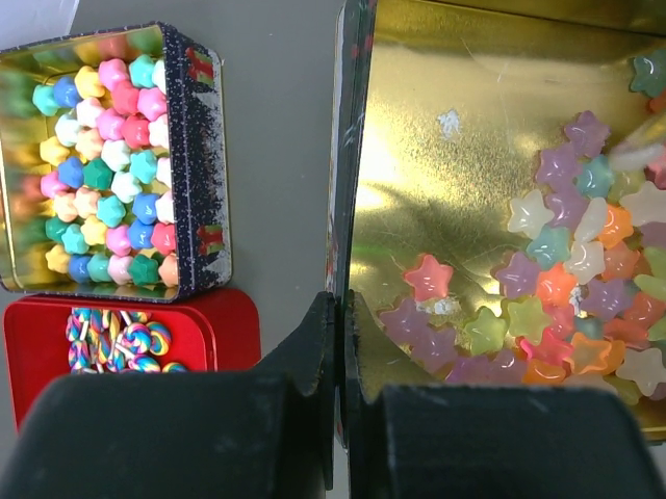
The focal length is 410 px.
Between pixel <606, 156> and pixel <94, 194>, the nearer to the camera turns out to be pixel <606, 156>.
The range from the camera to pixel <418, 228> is 20 cm.
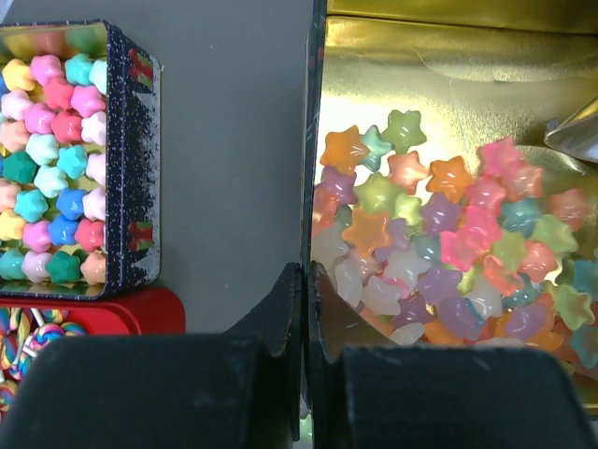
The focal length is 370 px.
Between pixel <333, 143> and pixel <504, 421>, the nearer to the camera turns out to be pixel <504, 421>.
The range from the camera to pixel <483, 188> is 19 cm.
